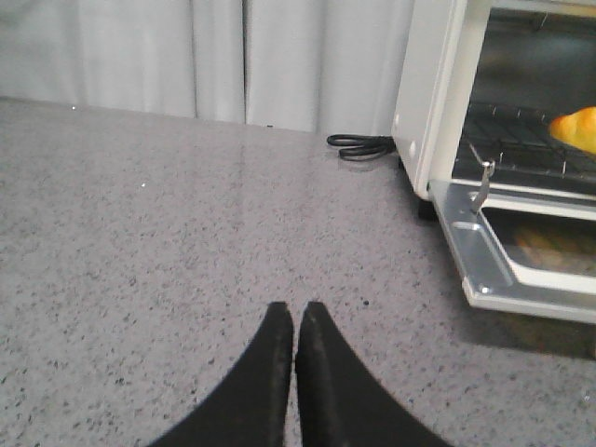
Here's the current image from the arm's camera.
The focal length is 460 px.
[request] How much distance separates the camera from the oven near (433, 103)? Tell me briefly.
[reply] 0.354 metres or so.
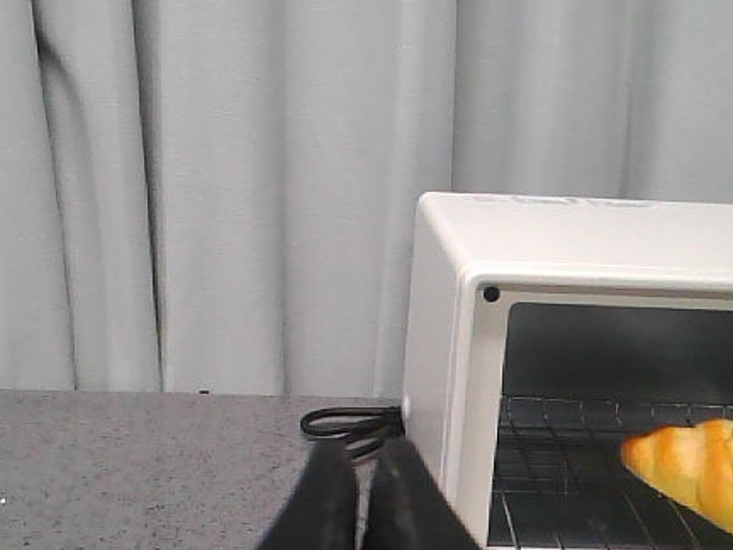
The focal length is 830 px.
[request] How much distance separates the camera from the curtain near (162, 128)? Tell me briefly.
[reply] 0.668 metres or so.
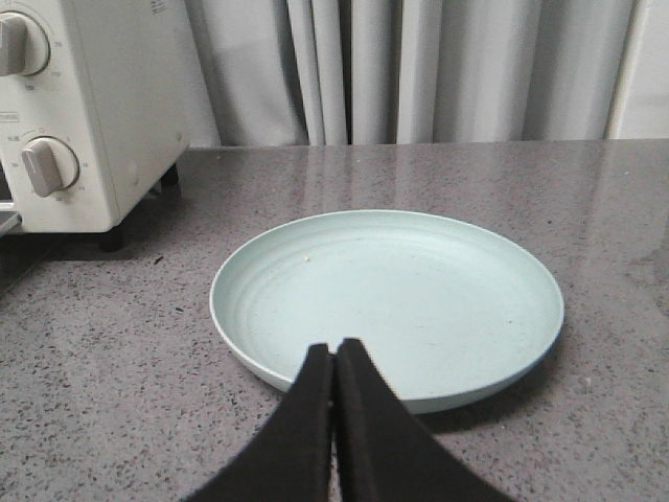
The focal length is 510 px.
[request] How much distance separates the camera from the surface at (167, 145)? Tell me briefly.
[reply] 0.468 metres or so.
